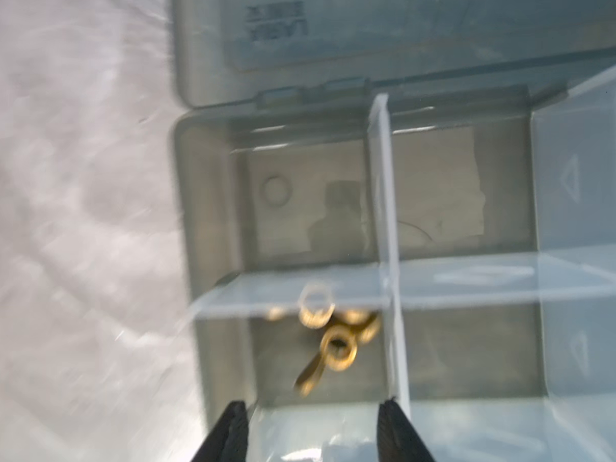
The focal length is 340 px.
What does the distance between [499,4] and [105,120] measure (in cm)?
19.8

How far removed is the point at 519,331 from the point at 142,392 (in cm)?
19.8

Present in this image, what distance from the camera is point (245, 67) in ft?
0.552

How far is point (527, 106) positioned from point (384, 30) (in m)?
0.072

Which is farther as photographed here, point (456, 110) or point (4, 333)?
point (4, 333)

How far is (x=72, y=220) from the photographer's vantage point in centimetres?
18.7

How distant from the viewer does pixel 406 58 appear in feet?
0.522

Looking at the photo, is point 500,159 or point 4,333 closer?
point 500,159

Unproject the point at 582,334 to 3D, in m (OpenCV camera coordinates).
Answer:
(0.105, 0.037, 0.129)

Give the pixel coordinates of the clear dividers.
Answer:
[385,244]

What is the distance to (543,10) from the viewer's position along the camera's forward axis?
151 mm

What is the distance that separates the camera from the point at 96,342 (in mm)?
191

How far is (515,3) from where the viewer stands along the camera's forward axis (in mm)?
152

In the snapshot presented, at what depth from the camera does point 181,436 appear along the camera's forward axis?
7.50 inches

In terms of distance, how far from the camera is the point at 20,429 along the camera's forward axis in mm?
202

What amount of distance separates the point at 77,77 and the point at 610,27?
25.5 cm

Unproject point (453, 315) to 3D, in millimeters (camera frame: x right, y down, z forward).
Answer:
(71, 38, 166)

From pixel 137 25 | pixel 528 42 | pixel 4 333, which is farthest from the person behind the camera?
pixel 4 333
